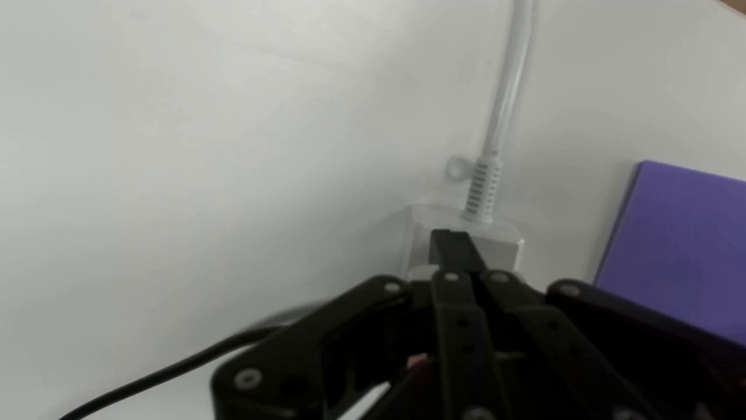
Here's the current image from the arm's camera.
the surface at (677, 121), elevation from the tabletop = 0.0 centimeters
